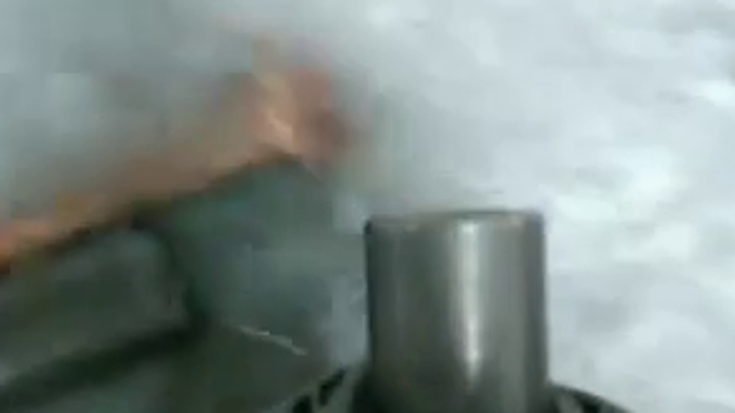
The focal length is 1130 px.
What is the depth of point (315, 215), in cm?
16.3
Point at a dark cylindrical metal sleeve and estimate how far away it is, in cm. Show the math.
Pixel: (456, 384)
Edges: (368, 393), (549, 390)
Apparent size = sqrt((549 - 368)^2 + (393 - 390)^2) = 181 px
Physical size ≈ 1.9 cm
Distance = focal length * physical size / apparent size = 1130 * 1.9 / 181 = 11.9 cm
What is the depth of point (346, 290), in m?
0.160
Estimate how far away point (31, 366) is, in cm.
14.4
